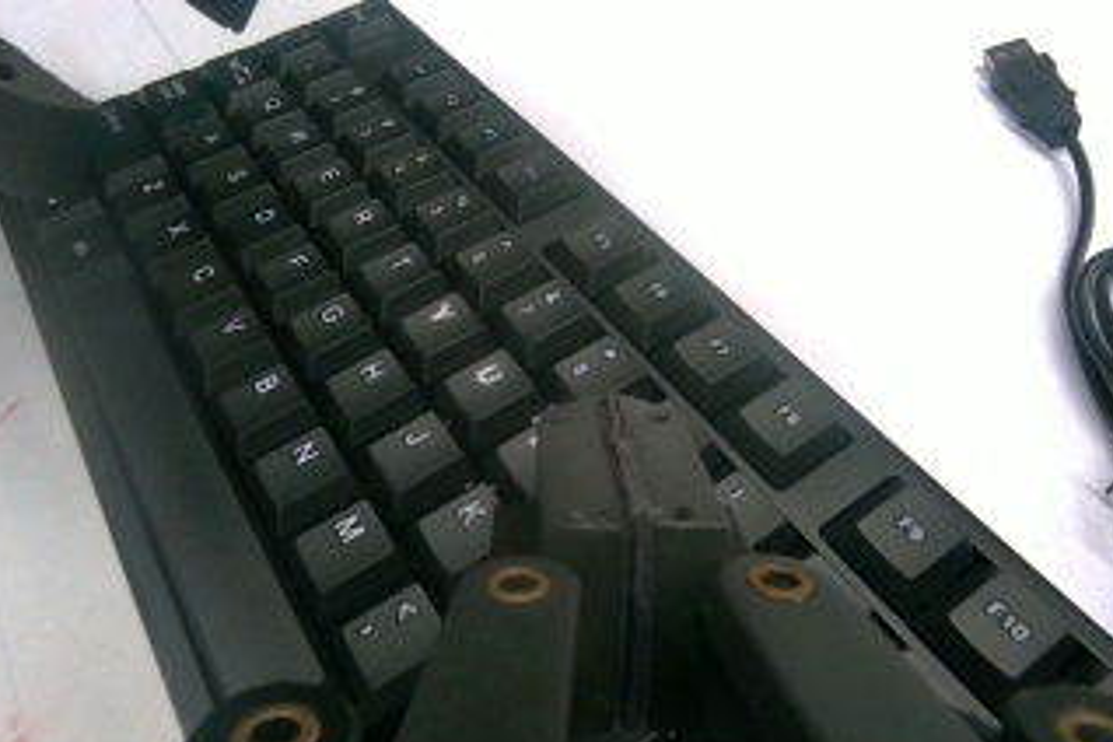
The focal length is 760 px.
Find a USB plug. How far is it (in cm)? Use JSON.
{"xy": [1034, 92], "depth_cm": 21.8}
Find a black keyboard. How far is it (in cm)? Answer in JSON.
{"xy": [348, 278], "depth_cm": 17.0}
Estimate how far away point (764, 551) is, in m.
0.125
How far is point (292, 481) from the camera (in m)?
0.136
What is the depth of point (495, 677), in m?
0.059
